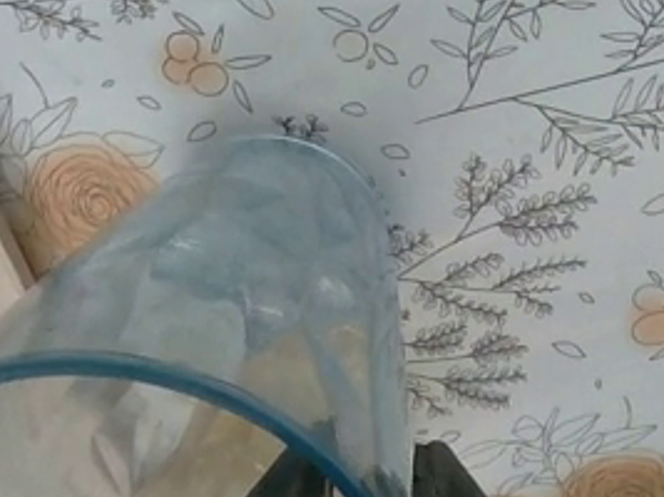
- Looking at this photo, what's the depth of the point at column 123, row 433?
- 19.1cm
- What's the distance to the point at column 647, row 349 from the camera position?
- 26.9cm
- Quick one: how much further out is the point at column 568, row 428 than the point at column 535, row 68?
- 5.2cm
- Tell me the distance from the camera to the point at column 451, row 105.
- 24.2cm
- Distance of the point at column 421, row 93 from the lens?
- 24.2cm
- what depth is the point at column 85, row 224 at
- 27.4cm
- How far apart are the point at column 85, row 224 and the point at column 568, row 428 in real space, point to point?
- 15.1cm
